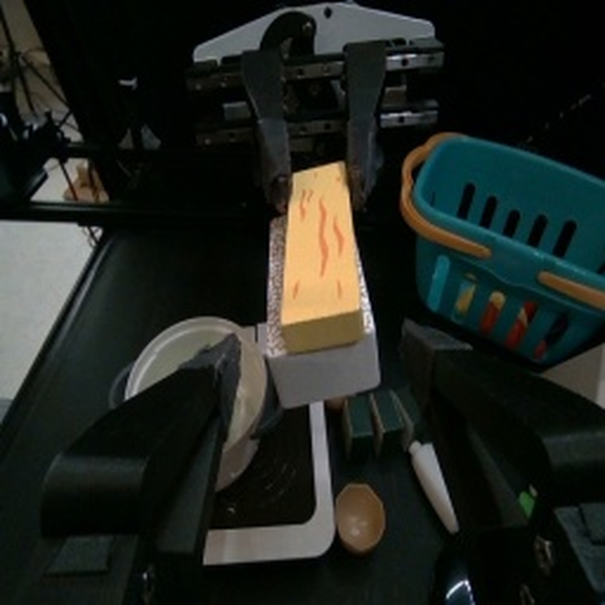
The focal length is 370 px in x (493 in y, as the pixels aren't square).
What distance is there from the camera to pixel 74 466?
73mm

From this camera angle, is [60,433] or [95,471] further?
[60,433]

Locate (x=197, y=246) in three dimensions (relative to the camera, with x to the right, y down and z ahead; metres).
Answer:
(-0.157, -0.064, 0.557)

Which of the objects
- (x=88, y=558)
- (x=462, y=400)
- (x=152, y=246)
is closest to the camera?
(x=88, y=558)

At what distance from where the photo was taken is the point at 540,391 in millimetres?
88

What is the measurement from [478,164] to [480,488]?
0.371 m

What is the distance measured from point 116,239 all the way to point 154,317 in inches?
6.75

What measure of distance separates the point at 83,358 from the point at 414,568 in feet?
1.247

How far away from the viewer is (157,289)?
0.492 metres

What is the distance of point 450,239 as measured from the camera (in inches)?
13.22

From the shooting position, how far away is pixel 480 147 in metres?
0.403

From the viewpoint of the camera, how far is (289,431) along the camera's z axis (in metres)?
0.348

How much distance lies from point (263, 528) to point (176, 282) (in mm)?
296

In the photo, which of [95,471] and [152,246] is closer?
[95,471]

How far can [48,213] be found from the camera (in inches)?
23.39

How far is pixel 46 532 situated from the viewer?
0.071m

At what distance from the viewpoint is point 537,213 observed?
0.406 m

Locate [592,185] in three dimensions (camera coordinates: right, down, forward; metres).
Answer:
(0.293, -0.090, 0.371)

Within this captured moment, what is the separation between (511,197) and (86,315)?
51.6cm

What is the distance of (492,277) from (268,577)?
0.280 meters

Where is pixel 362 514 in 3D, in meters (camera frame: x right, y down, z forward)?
(0.052, 0.135, 0.316)

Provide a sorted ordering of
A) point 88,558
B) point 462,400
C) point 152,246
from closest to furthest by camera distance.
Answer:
point 88,558
point 462,400
point 152,246

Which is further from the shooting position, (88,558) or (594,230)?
(594,230)
